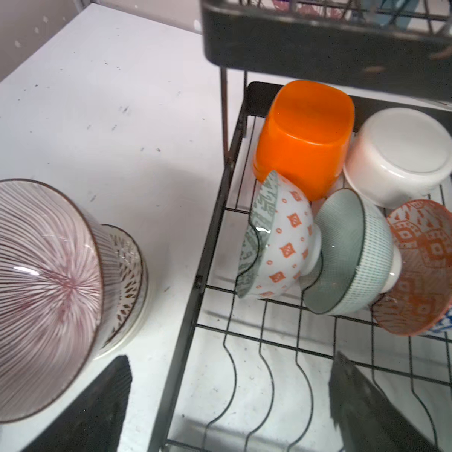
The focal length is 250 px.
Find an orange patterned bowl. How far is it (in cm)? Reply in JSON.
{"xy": [416, 303], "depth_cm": 25.3}
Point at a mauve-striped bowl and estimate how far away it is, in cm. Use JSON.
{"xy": [11, 322], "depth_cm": 16.3}
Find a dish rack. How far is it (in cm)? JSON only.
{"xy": [245, 397], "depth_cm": 24.5}
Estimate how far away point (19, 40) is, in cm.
49.7
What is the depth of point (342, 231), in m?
0.26
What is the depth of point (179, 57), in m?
0.46
